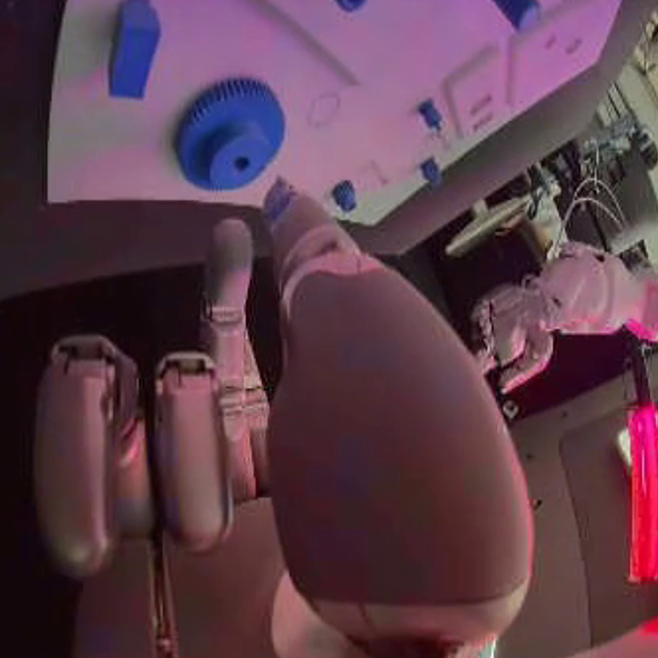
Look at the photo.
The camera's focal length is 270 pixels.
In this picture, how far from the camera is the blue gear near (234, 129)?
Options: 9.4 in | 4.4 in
4.4 in
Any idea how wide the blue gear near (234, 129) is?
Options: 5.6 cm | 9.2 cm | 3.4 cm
5.6 cm
